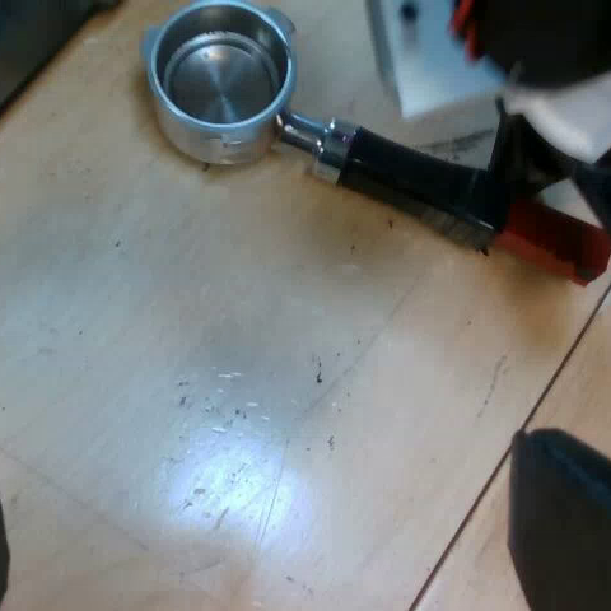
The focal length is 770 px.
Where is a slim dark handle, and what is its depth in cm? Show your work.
Location: (461, 200)
Endpoints: (345, 162), (506, 218)
Size in pixels = √((506 − 345)² + (218 − 162)²) = 170 px
Actual size ≈ 6.7 cm
Depth = focal length × actual size ÷ size in pixels = 770 × 6.7 ÷ 170 = 30.3 cm
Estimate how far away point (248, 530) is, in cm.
30.1
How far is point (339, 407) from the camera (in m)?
0.317
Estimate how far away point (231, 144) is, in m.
0.315
